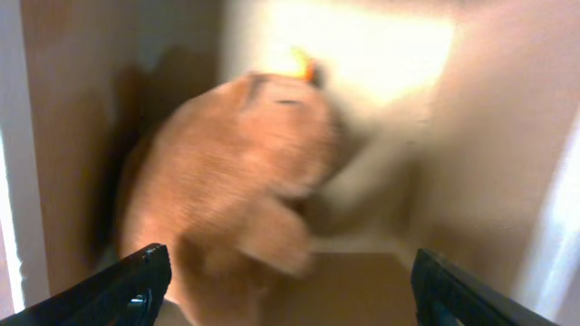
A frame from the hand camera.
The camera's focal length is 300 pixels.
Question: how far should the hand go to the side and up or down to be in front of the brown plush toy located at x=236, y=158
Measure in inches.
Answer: 0.8 left, 1.0 up

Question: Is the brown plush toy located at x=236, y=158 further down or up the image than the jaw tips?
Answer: up

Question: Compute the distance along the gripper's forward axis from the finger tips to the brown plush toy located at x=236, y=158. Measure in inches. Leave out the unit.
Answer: 1.3

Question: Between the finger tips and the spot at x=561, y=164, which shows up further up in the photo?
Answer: the spot at x=561, y=164

